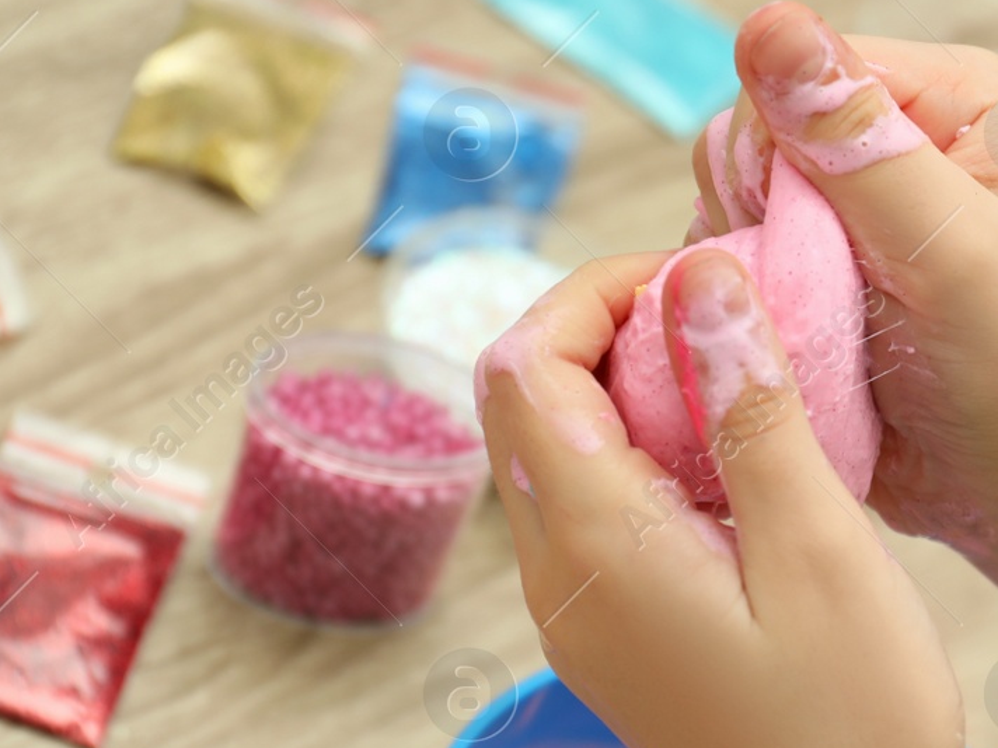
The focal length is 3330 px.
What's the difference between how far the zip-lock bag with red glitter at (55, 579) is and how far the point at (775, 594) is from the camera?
12.0 cm.
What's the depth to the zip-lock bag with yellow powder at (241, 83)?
76.8 cm.
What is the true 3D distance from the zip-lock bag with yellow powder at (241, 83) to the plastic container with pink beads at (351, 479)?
13.7 cm.
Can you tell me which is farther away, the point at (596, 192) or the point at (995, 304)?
The point at (596, 192).
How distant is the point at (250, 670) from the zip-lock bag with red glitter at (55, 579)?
4.3 cm.
